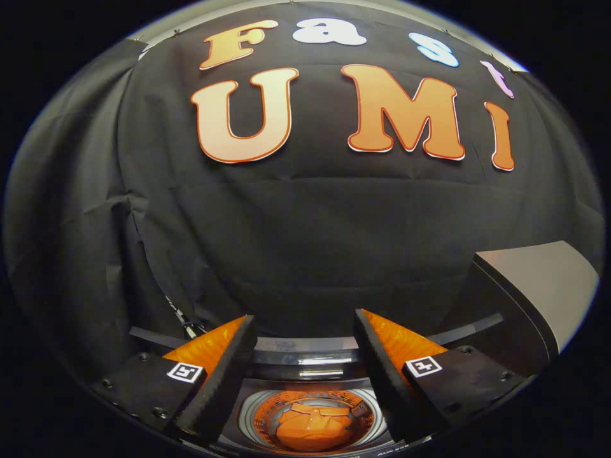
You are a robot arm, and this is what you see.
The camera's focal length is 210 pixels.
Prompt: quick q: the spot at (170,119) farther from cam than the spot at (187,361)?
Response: yes

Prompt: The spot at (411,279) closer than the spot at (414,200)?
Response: no

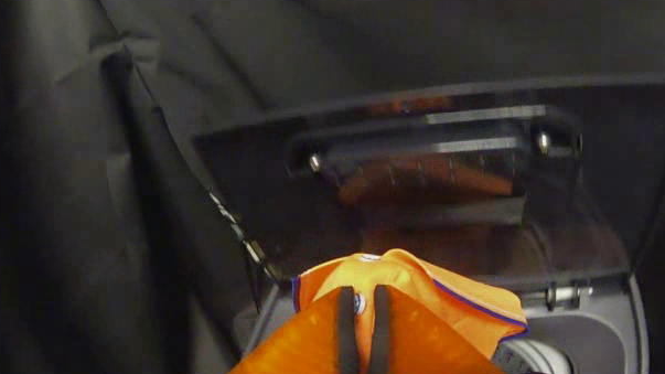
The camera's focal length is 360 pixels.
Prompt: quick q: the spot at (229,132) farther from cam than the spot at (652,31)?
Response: no

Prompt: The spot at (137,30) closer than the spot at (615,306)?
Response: no

